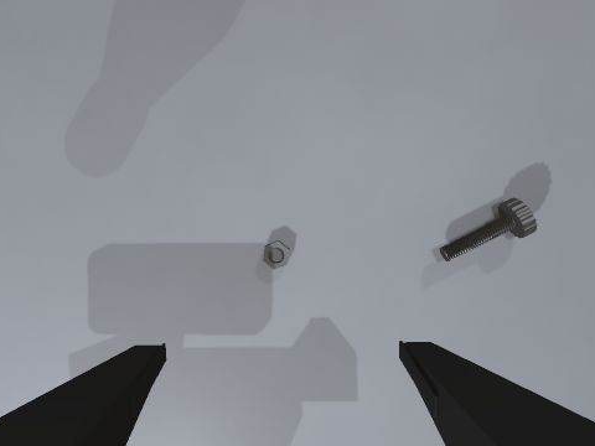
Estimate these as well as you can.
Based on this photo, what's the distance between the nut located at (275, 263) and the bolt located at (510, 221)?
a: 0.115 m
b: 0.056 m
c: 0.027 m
a
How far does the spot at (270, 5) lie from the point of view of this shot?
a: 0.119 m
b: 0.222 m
b
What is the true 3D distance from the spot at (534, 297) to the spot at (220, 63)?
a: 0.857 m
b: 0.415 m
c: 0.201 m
c
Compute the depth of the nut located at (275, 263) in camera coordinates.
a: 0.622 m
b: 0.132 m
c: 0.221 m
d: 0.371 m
c
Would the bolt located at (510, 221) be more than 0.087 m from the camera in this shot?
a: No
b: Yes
b
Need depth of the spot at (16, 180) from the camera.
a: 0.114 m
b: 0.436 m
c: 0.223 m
c
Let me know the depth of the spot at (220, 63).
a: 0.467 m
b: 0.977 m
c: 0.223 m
c
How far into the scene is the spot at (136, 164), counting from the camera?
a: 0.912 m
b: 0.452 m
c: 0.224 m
c
